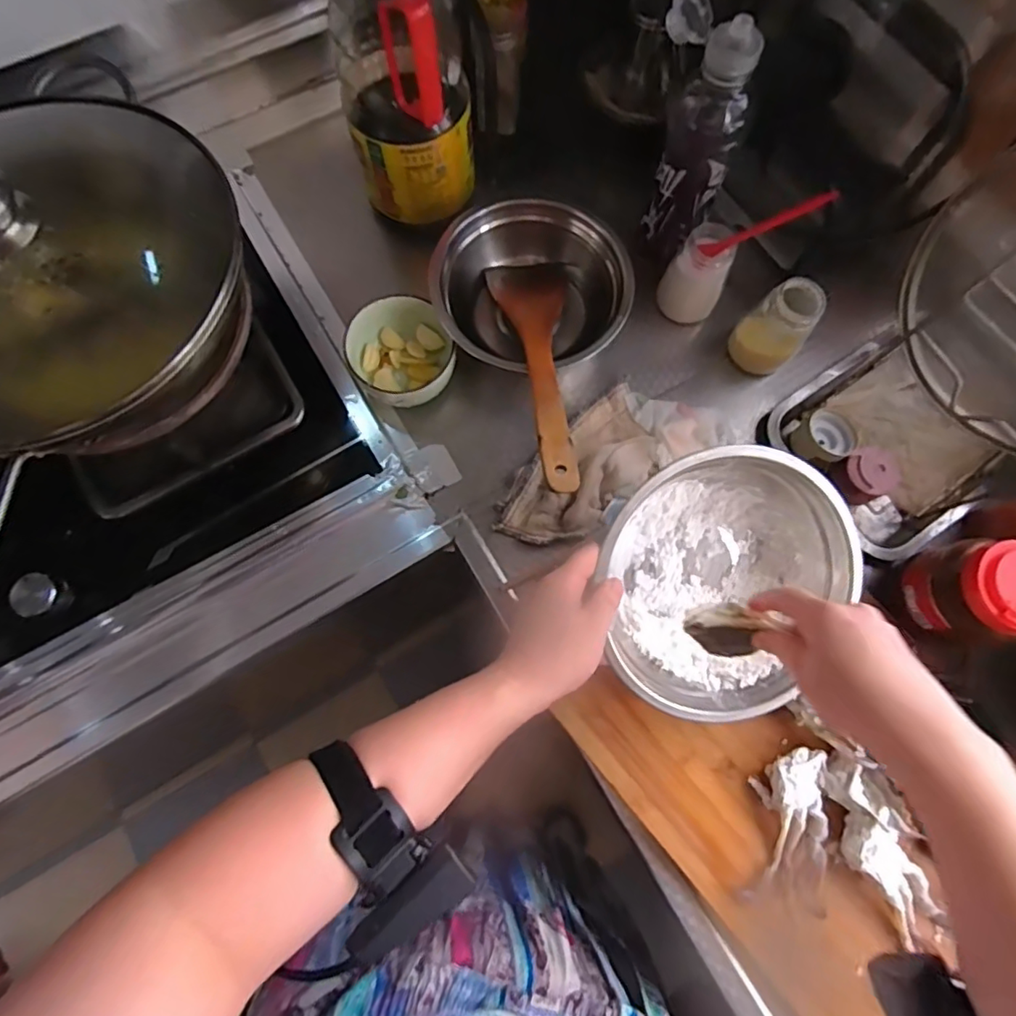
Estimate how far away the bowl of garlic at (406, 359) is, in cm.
56.4
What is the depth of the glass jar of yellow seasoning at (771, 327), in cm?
56.8
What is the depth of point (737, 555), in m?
0.432
